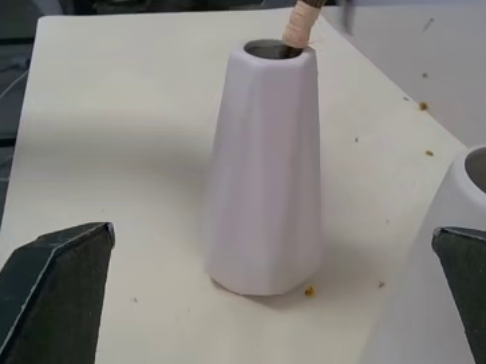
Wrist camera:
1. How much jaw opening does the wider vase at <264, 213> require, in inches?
2.3 inches
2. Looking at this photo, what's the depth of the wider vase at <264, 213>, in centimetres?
28.3 centimetres
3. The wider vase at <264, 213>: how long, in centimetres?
14.1 centimetres
